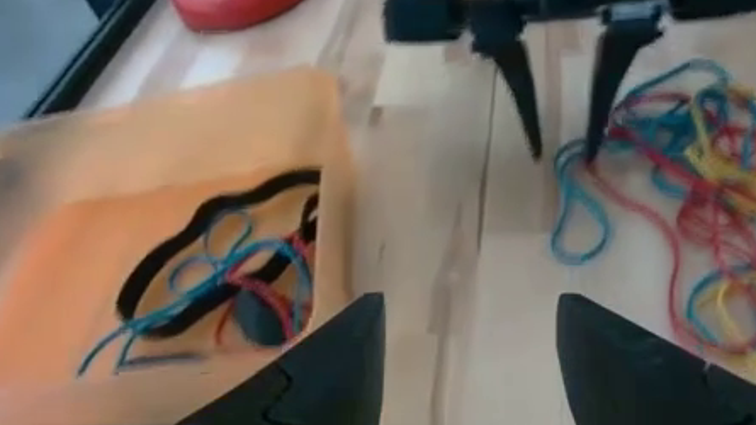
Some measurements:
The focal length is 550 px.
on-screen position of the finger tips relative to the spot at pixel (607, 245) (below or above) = below
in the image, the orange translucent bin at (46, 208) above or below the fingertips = above
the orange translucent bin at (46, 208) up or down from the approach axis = down
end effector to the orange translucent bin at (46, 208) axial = 10.6 in
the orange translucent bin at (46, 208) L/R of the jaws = left
